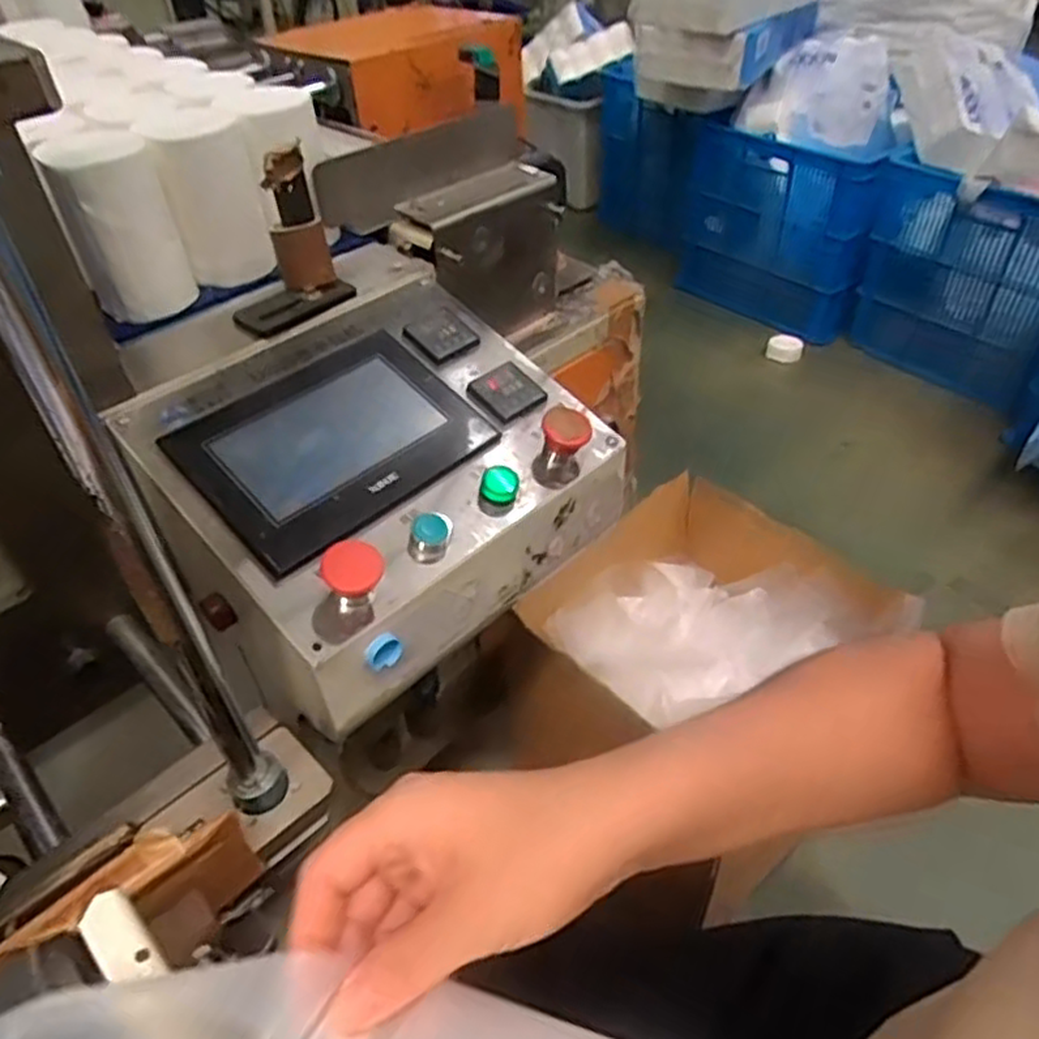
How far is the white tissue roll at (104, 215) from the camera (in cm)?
64.9
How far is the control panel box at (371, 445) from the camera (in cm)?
64.4
